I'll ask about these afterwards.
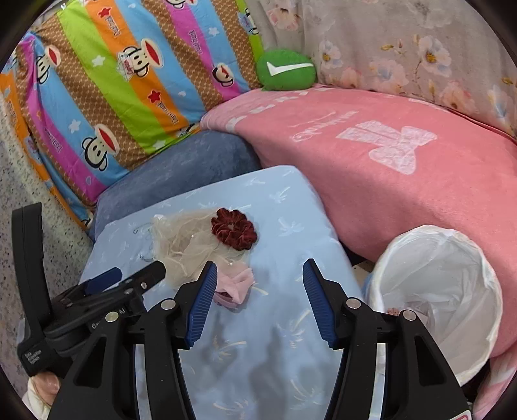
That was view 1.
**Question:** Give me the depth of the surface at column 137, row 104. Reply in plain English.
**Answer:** I'd estimate 690 mm.

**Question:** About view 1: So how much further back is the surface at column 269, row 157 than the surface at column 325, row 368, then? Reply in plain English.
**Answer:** Around 471 mm deeper.

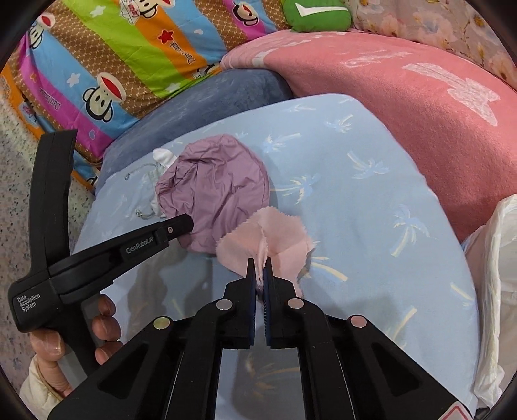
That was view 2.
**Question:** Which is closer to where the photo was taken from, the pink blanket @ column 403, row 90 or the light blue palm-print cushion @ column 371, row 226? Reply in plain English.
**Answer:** The light blue palm-print cushion is nearer the lens.

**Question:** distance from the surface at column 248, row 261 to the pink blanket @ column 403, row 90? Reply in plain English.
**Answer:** Close to 339 mm.

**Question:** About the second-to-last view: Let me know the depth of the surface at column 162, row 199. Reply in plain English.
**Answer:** The camera is 642 mm from the surface at column 162, row 199.

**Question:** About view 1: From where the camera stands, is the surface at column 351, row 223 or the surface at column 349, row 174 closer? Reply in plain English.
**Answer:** the surface at column 349, row 174

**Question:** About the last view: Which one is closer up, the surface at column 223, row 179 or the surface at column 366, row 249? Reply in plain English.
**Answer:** The surface at column 366, row 249 is in front.

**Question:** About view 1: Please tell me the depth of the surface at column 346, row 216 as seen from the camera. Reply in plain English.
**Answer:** I'd estimate 443 mm.

